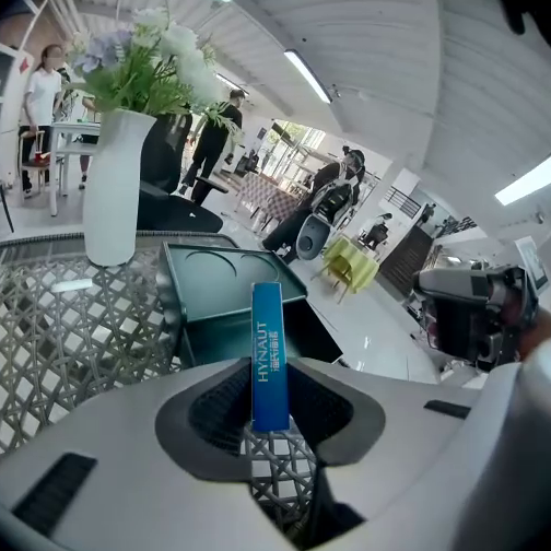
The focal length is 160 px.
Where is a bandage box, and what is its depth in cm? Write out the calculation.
Pixel: (268, 351)
Edges: (252, 357), (286, 356)
Size in the image = √((286 − 252)² + (357 − 356)²) = 34 px
Physical size ≈ 2.0 cm
Depth = focal length × physical size ÷ size in the image = 160 × 2.0 ÷ 34 = 9.4 cm
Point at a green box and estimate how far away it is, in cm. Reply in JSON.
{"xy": [226, 291], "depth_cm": 23.2}
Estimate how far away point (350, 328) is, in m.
1.833
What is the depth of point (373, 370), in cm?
146.1
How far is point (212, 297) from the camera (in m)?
0.209
